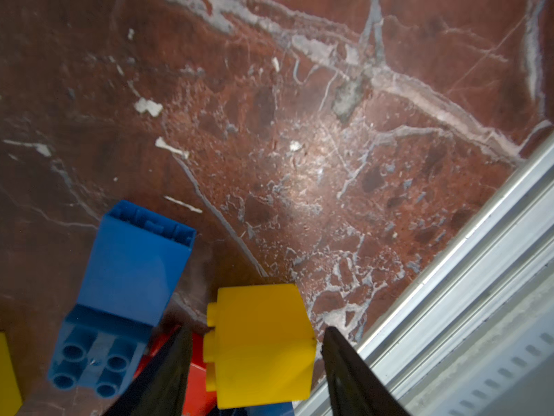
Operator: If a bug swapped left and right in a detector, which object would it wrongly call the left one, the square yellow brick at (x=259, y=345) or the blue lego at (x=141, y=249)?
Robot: The square yellow brick.
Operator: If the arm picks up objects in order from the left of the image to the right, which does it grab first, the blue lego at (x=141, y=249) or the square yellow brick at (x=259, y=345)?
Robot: The blue lego.
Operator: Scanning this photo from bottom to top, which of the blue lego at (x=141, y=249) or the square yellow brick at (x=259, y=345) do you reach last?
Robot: The blue lego.
